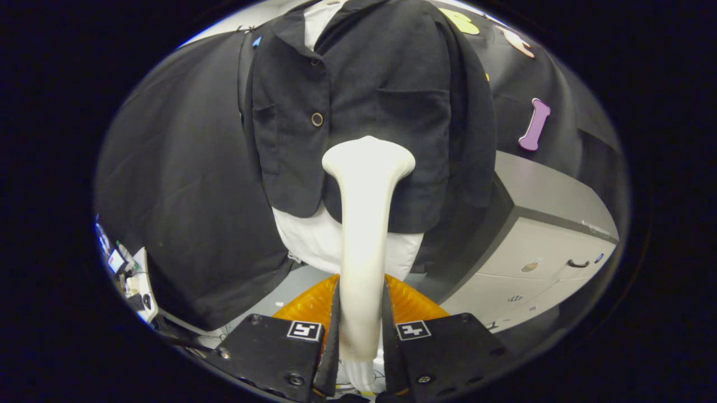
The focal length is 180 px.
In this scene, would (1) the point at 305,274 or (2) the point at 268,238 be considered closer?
(2) the point at 268,238

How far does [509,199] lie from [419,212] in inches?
5.25

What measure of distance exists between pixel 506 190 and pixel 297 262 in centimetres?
154.8

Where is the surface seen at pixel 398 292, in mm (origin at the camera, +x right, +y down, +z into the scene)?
(23, 68, 106)

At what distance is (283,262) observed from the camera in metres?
1.342

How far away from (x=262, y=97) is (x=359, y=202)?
0.977 ft

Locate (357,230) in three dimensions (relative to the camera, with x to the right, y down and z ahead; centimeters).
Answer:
(-0.5, 2.1, 12.5)

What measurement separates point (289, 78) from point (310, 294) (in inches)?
12.64

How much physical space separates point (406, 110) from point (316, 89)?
0.134 metres

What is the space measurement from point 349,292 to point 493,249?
0.237 meters

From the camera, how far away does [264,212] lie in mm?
1052

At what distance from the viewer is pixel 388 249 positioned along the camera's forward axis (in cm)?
27.5

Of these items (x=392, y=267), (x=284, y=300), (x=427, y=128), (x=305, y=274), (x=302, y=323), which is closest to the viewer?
(x=302, y=323)

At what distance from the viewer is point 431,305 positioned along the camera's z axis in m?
0.085

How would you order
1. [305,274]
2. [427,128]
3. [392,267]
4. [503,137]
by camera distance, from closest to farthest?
[427,128], [392,267], [503,137], [305,274]

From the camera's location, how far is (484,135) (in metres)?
0.187

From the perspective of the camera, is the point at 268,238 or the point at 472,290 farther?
the point at 268,238

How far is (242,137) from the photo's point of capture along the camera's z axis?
0.730 meters

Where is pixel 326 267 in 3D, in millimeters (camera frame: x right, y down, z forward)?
(-81, 159, 370)

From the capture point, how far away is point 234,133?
2.222 feet

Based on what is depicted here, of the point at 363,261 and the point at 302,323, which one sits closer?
the point at 302,323

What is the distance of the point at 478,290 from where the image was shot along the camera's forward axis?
25.5 cm

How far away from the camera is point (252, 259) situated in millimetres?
1083
